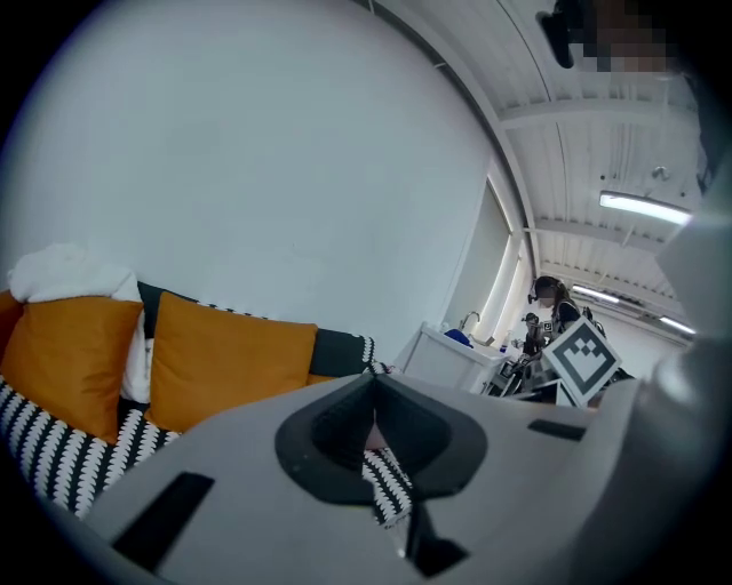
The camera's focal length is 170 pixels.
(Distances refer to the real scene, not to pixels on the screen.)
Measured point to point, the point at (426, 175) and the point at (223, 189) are 1.002 m apart.
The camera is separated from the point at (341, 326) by 0.816 m.
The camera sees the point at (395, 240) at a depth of 0.868 m.
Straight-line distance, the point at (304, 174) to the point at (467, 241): 1.247 m.
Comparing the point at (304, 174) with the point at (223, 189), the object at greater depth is the point at (304, 174).
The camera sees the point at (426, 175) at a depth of 0.878 m.
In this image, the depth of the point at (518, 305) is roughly 3.195 m.
